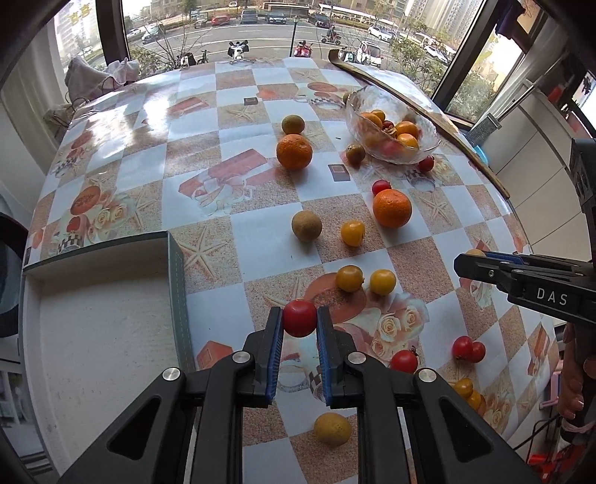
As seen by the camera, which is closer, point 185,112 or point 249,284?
point 249,284

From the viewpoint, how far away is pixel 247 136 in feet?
0.783

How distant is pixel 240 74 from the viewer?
0.301 m

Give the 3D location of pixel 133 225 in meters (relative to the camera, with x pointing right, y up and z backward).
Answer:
(-0.160, 0.028, -0.177)

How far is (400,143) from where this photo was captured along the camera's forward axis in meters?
0.203

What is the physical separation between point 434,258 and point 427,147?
0.494 feet

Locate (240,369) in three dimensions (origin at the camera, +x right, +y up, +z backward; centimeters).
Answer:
(-2.1, -4.1, -7.2)

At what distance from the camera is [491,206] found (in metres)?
0.268

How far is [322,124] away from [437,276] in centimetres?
23.0

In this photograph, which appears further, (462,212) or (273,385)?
(462,212)

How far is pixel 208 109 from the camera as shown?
10.00 inches

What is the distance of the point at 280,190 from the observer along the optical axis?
0.701 ft

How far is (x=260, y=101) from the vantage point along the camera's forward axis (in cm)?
27.3

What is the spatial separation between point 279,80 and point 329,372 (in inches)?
16.25

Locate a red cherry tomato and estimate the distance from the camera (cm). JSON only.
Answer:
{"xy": [299, 317], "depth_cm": 11.2}

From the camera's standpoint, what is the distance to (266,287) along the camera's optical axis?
17.6 cm

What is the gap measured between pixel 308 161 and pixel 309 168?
0.019 metres

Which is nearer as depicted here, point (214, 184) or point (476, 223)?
point (214, 184)
